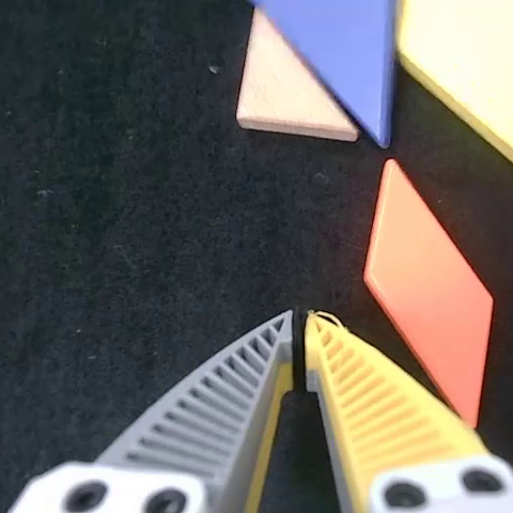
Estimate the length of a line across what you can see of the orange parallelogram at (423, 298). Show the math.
Physical span ≈ 2.6 cm
Edge pixels: (393, 320), (470, 266)
Span in the image = √((470 − 393)² + (320 − 266)²) = 94 px
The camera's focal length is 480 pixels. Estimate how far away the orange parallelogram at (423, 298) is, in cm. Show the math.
Depth = focal length × physical span / span in the image = 480 × 2.6 / 94 = 13.3 cm
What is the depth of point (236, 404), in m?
0.09
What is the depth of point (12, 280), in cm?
14.3
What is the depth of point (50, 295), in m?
0.14
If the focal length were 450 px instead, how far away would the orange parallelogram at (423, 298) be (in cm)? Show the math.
Depth = focal length × physical span / span in the image = 450 × 2.6 / 94 = 12.4 cm
